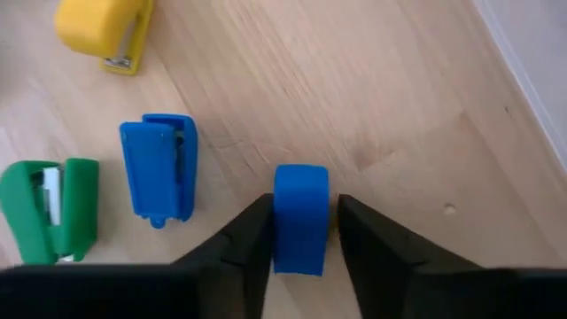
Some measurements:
| estimated depth of the yellow stapler located at 102,32 | 3.8 in |
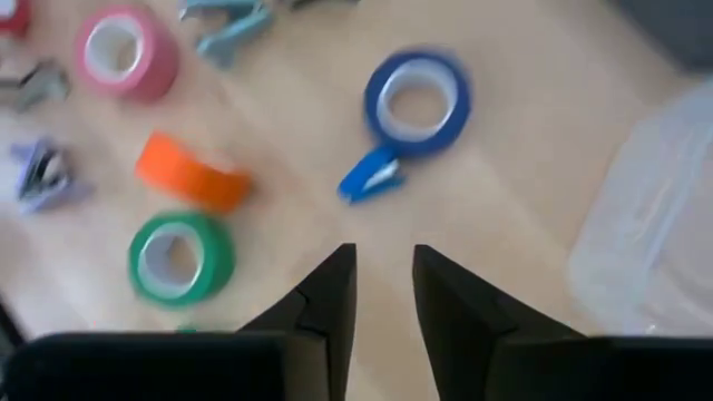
| estimated depth of the orange stapler located at 192,175 | 7.6 in |
